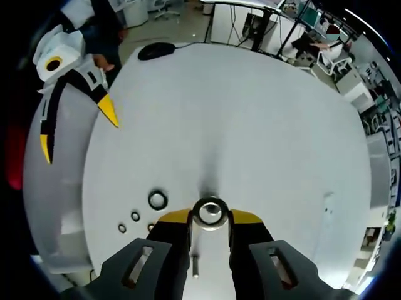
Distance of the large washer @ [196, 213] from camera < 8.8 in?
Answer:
yes
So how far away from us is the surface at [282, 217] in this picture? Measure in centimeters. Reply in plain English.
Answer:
Measured from the camera, the surface at [282, 217] is 20.9 cm away.
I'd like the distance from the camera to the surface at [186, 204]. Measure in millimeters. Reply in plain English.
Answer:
The surface at [186, 204] has a depth from the camera of 207 mm.
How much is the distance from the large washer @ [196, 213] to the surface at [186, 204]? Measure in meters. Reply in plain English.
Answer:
The Euclidean distance from the large washer @ [196, 213] to the surface at [186, 204] measures 0.094 m.
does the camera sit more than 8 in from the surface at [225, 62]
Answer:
yes
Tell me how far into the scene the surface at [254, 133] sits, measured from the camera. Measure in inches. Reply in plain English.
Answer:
The surface at [254, 133] lies at roughly 9.8 in from the camera.
